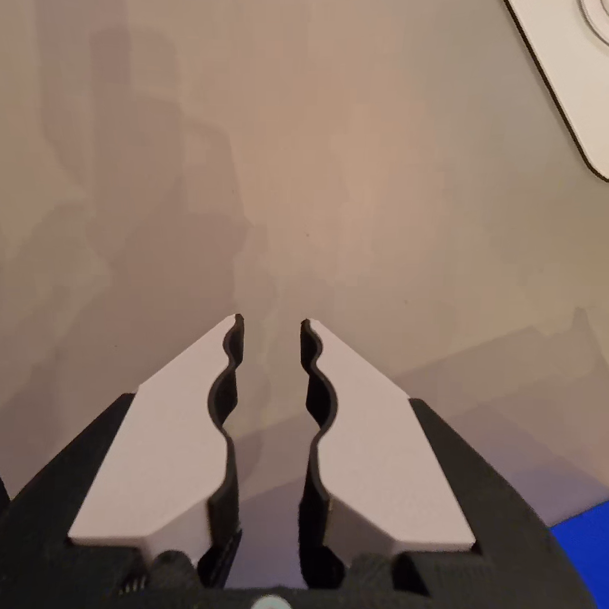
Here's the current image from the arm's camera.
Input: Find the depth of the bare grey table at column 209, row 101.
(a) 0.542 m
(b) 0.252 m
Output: (b)
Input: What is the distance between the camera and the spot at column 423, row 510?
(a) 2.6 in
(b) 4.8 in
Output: (a)
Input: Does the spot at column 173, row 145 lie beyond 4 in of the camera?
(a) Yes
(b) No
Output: (a)
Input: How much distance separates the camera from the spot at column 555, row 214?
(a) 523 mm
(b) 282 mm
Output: (b)
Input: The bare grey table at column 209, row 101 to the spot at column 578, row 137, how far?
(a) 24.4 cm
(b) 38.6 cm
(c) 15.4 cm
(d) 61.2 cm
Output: (a)
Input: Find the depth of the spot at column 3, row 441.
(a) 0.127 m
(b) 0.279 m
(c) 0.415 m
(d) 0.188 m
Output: (d)
